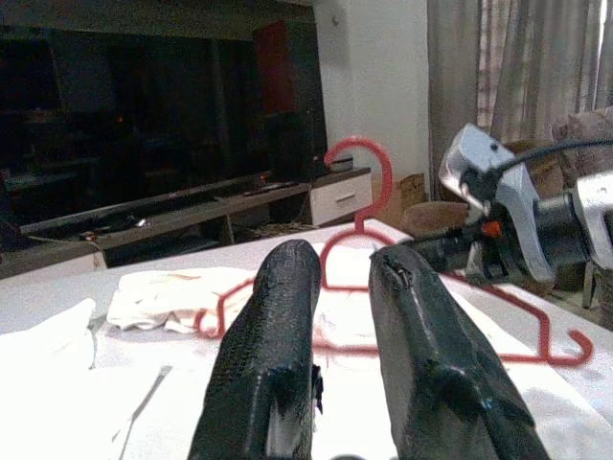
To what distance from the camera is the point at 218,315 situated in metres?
0.471

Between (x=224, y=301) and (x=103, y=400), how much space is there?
187 millimetres

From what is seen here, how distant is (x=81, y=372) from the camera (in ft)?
1.182

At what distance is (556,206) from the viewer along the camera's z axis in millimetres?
262

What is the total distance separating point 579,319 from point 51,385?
1.576 ft

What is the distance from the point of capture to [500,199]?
0.847 feet

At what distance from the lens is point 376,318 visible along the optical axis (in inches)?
3.45

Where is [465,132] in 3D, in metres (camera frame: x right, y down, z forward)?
(0.107, -0.067, 0.270)

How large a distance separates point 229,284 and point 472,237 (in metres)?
0.326

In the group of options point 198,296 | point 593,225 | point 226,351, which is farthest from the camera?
point 198,296

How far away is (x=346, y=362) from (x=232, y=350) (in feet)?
0.887

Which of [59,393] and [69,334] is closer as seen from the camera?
[59,393]

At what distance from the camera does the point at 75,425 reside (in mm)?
290

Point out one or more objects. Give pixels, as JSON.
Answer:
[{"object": "hanger", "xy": [355, 231]}]

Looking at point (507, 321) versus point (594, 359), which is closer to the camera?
point (594, 359)

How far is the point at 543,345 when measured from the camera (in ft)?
1.066

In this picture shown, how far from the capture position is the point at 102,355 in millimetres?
418

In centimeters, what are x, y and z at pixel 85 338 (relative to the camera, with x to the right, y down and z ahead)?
(-25.1, 12.1, 43.5)
